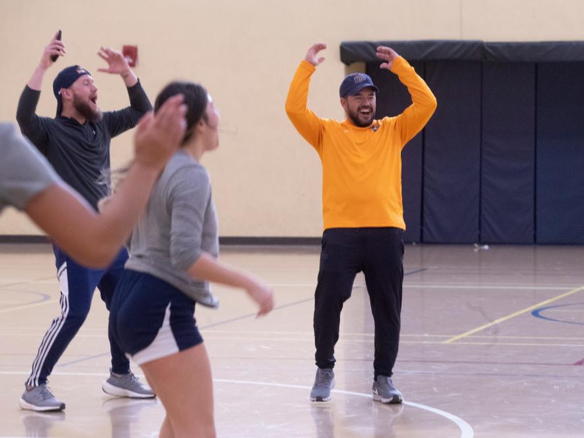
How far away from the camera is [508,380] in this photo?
12240mm

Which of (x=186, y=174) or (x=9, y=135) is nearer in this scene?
(x=9, y=135)

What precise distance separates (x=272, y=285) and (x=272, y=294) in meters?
17.2

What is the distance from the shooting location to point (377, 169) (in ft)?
37.0

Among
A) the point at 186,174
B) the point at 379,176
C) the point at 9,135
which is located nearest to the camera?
the point at 9,135

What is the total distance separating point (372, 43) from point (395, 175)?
21740 millimetres

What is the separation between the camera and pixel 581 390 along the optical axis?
11520mm

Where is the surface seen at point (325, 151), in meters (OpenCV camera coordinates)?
(0.20, -0.40, 11.47)

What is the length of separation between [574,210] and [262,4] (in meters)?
7.10

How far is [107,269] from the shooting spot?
1101 centimetres

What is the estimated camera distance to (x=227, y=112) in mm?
34190

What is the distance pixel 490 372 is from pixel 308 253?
19.0 m

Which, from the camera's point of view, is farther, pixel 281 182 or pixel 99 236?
pixel 281 182

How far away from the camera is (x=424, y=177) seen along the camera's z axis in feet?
118

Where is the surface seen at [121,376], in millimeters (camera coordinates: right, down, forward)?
(-1026, 948, 11541)

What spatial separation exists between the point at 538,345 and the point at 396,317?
371 cm

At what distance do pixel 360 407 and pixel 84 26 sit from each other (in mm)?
24628

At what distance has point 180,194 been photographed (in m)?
6.11

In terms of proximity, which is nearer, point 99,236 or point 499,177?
point 99,236

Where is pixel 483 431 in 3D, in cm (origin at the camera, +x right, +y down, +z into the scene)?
(97, 108, 973)

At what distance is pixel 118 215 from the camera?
3.77m

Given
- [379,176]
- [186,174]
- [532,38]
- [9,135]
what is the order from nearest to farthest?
1. [9,135]
2. [186,174]
3. [379,176]
4. [532,38]

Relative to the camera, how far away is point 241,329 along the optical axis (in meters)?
16.5
